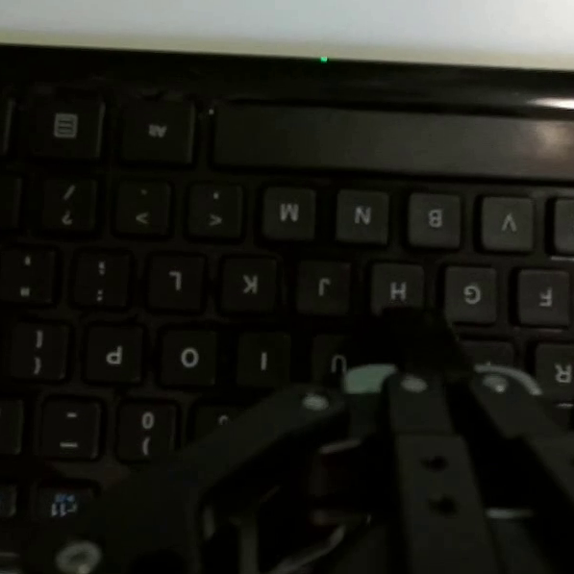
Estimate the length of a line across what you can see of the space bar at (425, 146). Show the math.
Real span ≈ 1.7 cm
Edge pixels: (424, 175), (427, 113)
Span in the image = sqrt((427 - 424)^2 + (175 - 113)^2) = 62 px
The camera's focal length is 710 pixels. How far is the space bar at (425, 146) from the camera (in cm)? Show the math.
Depth = focal length * real span / span in the image = 710 * 1.7 / 62 = 19.5 cm
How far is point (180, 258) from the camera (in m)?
0.179
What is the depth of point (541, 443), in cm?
10.2
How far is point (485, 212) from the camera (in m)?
0.181
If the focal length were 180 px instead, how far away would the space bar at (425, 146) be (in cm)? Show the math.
Depth = focal length * real span / span in the image = 180 * 1.7 / 62 = 4.9 cm
